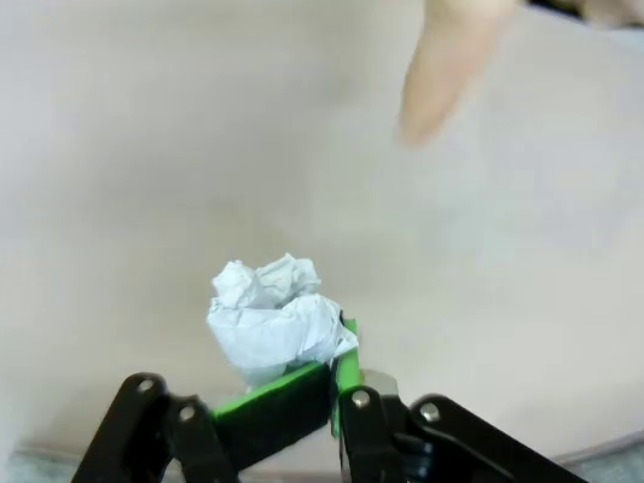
| depth of the crumpled white paper ball at x=270, y=320 | 0.126 metres |
| the tan table at x=97, y=179 camera range | 0.175 metres |
| depth at the surface at x=4, y=238 | 0.179 metres |
| camera proximity the surface at x=546, y=244 vs the surface at x=346, y=127 | the surface at x=346, y=127 |
| the surface at x=502, y=38-the surface at x=585, y=377 closer to camera | the surface at x=502, y=38 |
